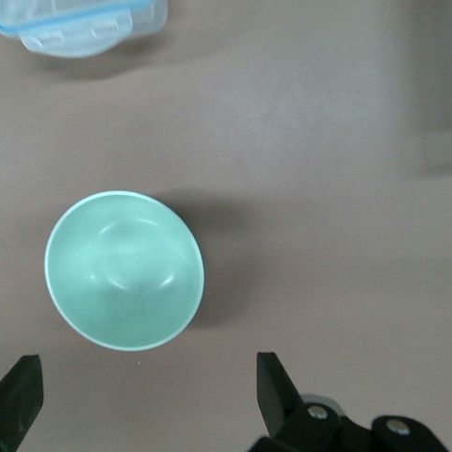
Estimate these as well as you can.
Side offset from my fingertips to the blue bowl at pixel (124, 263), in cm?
Looks like 3.4 centimeters left.

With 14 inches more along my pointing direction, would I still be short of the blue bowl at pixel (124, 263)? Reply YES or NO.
NO

